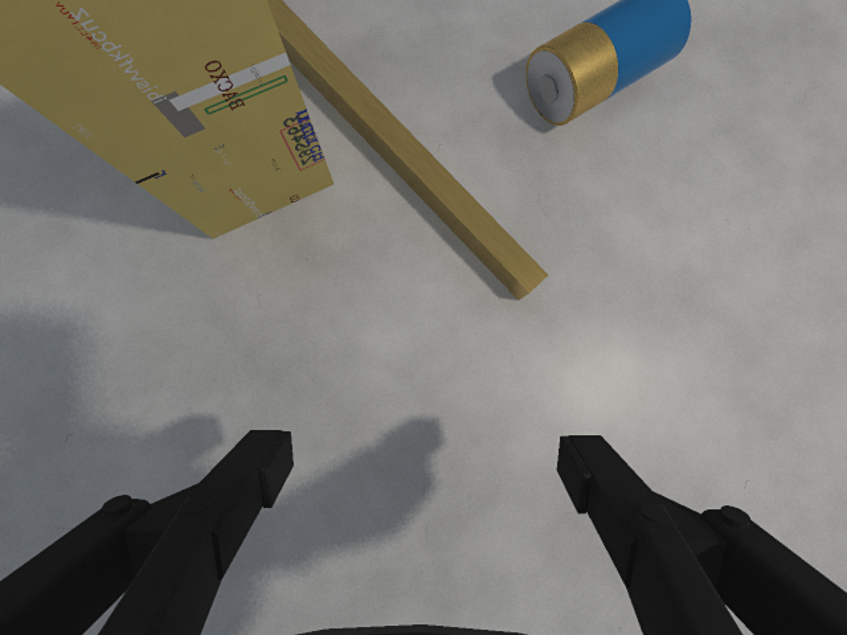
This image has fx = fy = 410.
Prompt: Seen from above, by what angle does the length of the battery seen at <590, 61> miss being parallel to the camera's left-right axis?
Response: 33°

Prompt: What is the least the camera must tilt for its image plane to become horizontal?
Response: 9°

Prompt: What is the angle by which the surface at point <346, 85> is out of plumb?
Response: 90°

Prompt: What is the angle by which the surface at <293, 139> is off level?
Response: 90°

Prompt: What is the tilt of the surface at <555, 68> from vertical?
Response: 1°

